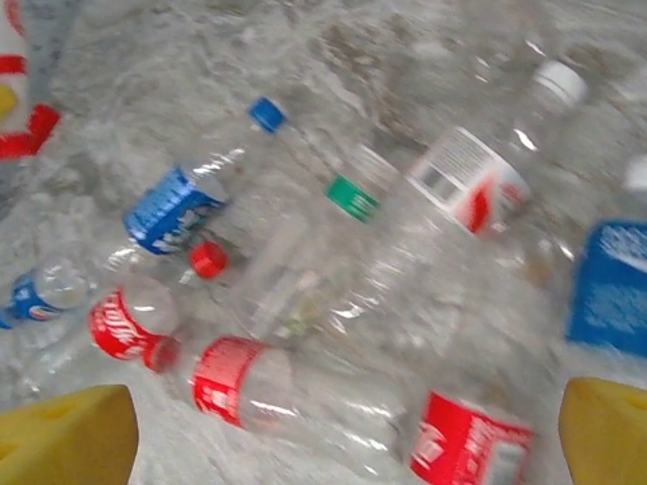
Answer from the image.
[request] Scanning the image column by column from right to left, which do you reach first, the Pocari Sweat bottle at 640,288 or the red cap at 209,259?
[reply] the Pocari Sweat bottle
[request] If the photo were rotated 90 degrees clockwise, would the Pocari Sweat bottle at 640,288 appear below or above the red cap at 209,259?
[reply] below
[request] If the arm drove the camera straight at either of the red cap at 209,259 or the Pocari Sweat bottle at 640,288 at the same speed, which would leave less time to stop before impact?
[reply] the Pocari Sweat bottle
